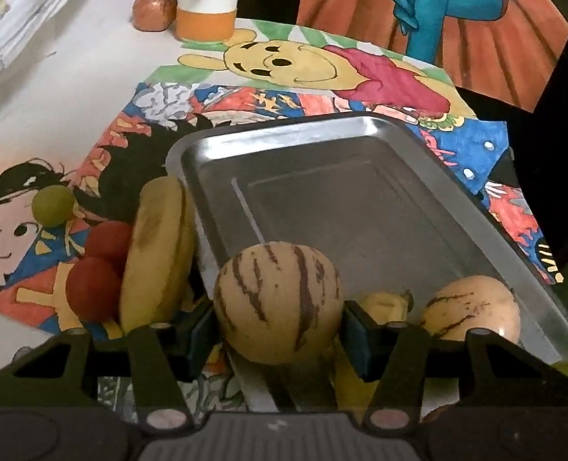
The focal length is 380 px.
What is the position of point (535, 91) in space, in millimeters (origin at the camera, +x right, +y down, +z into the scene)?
(595, -321, 708)

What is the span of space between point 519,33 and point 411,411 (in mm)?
867

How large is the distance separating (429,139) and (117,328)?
298 millimetres

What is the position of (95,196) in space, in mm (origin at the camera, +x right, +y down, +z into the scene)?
(-125, -22, 229)

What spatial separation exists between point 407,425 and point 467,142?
33.3cm

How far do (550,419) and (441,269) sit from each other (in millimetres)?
188

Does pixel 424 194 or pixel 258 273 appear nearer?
pixel 258 273

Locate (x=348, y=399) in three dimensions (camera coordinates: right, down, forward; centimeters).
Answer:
(2.7, 7.1, 14.7)

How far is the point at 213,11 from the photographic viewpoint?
410mm

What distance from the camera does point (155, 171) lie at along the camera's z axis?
25.7 centimetres

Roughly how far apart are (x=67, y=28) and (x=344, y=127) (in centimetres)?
33.5

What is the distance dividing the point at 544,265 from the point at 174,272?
0.884 feet

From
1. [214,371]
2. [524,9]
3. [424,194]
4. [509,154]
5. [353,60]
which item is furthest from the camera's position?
[524,9]

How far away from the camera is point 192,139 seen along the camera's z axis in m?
0.268

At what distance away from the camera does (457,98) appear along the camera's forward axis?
451 mm

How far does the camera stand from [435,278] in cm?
22.4

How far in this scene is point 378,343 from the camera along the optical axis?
107 millimetres

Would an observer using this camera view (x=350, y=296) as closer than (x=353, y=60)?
Yes

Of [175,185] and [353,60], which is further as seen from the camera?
[353,60]

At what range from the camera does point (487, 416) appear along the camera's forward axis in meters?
0.056

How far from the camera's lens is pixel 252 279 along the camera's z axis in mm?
129

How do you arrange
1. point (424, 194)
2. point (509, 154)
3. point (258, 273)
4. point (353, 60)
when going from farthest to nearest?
1. point (353, 60)
2. point (509, 154)
3. point (424, 194)
4. point (258, 273)

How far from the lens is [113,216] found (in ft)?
0.725
